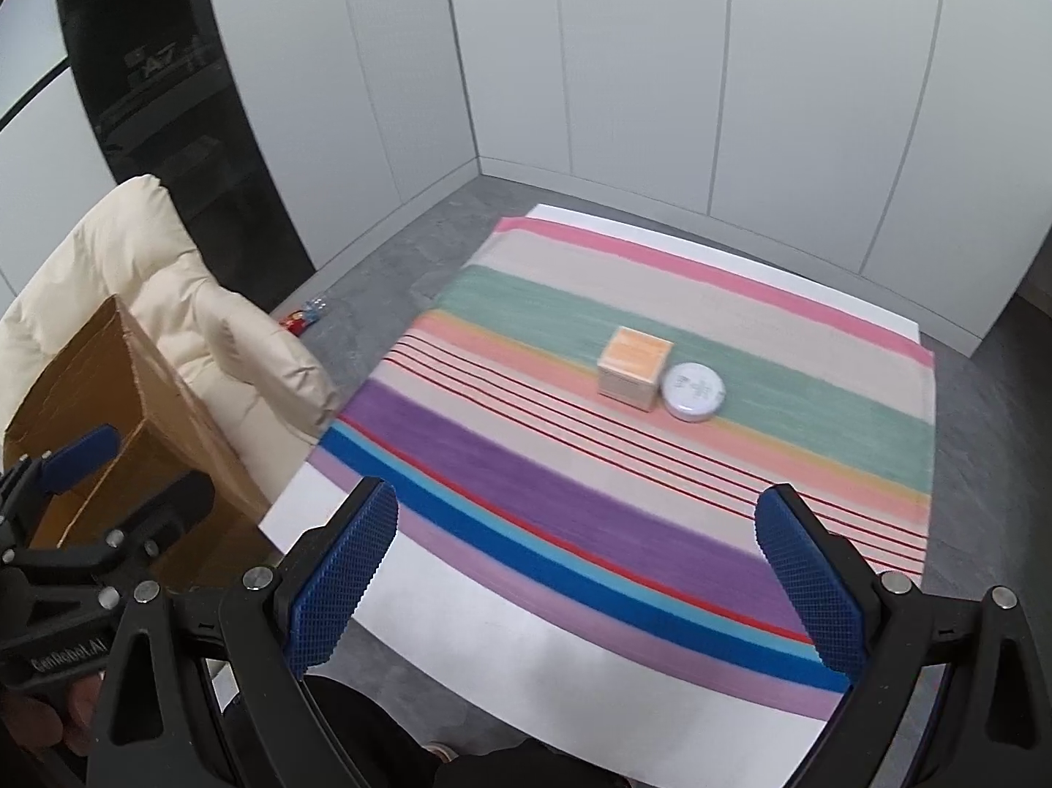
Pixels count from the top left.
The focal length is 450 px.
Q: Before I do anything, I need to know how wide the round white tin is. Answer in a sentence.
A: The physical width of the round white tin comes out to 6 cm.
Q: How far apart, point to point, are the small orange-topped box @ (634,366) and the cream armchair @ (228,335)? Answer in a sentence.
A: The vector from the small orange-topped box to the cream armchair has a length of 47 cm.
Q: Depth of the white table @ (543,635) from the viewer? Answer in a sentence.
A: The camera is separated from the white table by 28 cm.
